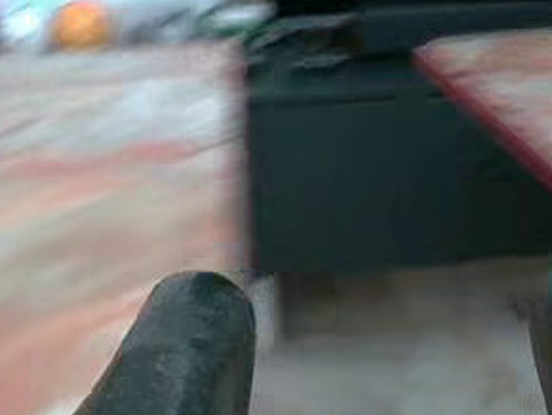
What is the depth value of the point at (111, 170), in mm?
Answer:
roughly 586 millimeters
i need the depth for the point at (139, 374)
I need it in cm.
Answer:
roughly 7 centimeters
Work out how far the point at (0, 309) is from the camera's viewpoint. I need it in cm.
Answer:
roughly 39 centimeters
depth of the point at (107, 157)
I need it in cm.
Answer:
roughly 62 centimeters
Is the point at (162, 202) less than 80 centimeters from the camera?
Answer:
yes
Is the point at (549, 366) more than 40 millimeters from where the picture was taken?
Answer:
yes
